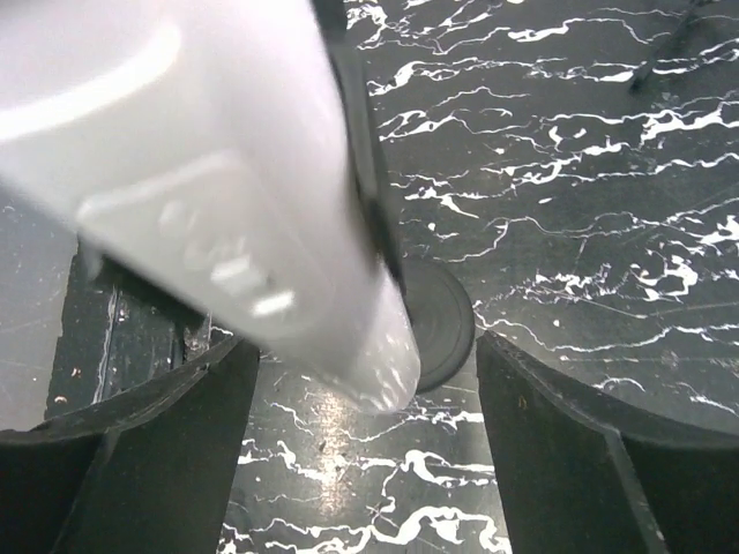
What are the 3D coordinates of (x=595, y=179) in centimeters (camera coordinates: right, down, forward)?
(18.6, -8.4, 37.1)

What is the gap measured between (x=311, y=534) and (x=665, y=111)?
0.445m

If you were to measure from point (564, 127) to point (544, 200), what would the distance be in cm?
7.1

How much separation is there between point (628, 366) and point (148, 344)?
0.398 m

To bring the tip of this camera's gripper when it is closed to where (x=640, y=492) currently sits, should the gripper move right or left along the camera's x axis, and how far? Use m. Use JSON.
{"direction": "right", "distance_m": 0.037}

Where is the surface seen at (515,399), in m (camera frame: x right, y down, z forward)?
(0.035, 0.028, 0.108)

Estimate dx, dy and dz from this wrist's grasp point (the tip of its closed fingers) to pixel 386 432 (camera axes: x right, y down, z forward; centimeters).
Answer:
(1.4, 9.6, 19.9)

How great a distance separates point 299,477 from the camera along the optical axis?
351 mm

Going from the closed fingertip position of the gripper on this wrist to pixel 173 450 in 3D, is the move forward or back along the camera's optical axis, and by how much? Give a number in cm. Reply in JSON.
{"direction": "back", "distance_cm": 6.5}

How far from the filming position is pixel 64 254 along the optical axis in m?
0.446

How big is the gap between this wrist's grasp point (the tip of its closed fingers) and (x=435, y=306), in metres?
0.224

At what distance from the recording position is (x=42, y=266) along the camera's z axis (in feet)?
1.467

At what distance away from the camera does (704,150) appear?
1.186ft

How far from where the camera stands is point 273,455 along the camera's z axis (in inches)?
14.12

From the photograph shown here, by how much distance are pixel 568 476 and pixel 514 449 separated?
0.098ft

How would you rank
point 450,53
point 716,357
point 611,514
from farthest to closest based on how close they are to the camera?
point 450,53 → point 716,357 → point 611,514

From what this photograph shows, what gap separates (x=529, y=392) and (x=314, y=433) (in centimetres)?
28.7

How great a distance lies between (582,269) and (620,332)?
55 mm

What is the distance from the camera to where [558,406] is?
0.278ft

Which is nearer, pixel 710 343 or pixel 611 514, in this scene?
pixel 611 514

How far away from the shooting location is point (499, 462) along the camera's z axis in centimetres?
12.2

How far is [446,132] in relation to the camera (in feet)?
1.334

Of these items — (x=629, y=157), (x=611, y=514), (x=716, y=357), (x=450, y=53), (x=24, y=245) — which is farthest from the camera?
(x=24, y=245)

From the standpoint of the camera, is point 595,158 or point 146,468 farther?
point 595,158

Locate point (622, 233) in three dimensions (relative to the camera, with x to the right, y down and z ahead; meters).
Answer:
(0.200, -0.038, 0.356)

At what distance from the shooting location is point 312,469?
351mm

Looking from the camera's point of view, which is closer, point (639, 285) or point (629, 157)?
point (639, 285)
